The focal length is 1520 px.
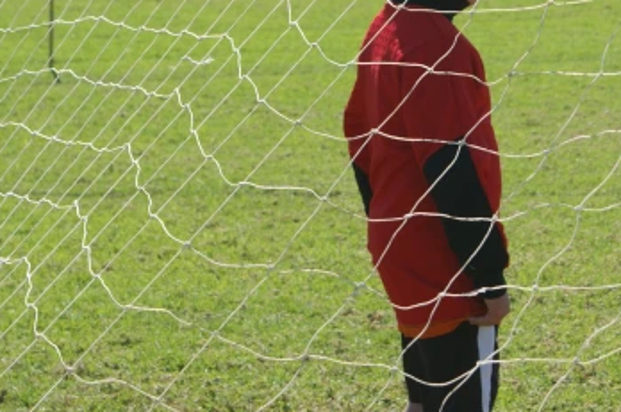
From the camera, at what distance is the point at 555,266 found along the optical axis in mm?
5820

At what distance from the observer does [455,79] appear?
296 cm

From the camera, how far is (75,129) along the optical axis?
8253 mm

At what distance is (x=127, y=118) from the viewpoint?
821 centimetres

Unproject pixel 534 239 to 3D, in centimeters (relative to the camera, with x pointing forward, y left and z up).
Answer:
(615, -91, -14)

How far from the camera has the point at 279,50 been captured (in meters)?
10.8

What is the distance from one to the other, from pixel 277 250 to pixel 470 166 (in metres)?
3.13

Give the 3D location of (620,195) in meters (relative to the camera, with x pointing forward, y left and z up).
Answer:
(6.77, -1.39, 0.05)

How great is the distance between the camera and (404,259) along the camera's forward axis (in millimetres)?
3119

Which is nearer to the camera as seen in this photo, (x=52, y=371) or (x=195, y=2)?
(x=52, y=371)

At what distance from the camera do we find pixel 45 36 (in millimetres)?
10922

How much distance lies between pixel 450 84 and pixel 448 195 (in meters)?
0.22

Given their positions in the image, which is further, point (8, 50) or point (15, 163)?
point (8, 50)

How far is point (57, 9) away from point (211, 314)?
23.9ft

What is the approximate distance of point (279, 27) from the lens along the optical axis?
11745 mm

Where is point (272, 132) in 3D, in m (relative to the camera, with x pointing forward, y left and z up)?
(8.06, 0.20, 0.39)

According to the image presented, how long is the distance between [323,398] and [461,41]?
5.66 feet

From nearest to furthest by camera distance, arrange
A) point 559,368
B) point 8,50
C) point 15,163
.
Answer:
point 559,368 < point 15,163 < point 8,50

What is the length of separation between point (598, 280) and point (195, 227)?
1.81 m

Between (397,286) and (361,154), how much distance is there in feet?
1.02

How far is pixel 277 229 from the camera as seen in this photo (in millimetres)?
6361

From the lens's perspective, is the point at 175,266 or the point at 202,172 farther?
the point at 202,172

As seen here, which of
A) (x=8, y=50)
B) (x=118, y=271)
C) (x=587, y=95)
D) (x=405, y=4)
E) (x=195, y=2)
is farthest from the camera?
(x=195, y=2)
